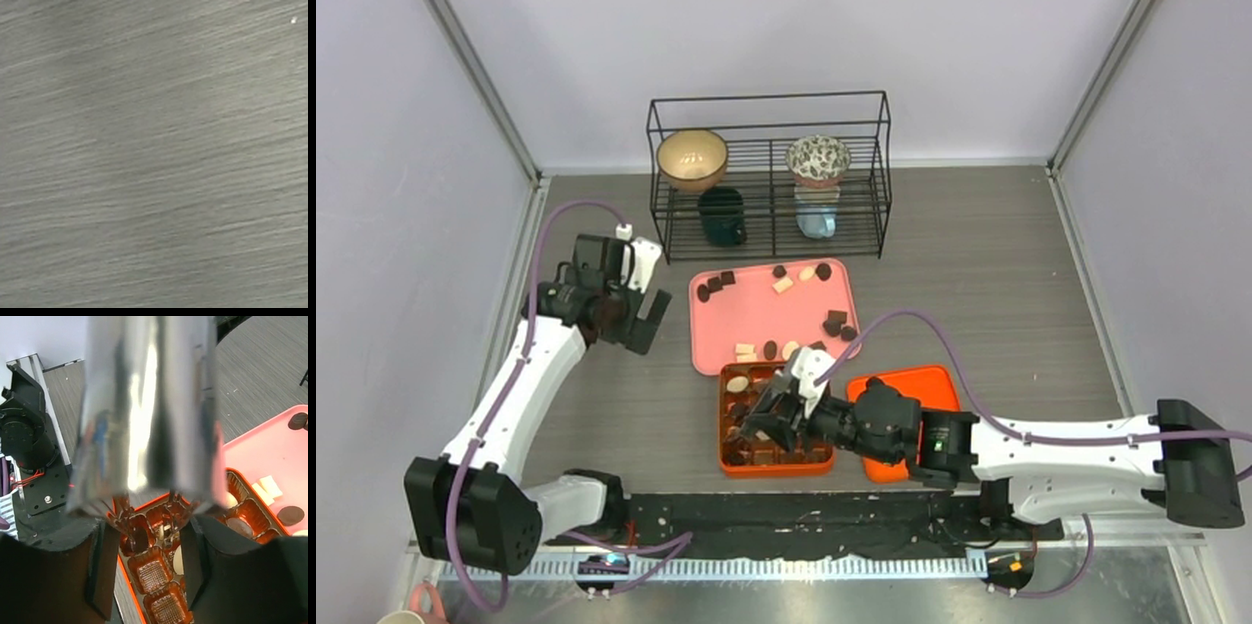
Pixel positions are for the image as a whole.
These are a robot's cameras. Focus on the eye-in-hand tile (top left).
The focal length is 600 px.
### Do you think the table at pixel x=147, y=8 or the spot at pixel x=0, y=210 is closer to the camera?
the table at pixel x=147, y=8

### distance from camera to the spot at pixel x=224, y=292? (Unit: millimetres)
about 342 mm

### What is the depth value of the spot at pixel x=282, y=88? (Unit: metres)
about 0.277 m

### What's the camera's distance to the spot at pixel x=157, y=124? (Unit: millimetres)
about 305 mm

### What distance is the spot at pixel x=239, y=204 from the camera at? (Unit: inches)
about 12.3 in

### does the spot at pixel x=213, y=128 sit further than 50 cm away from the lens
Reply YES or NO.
NO

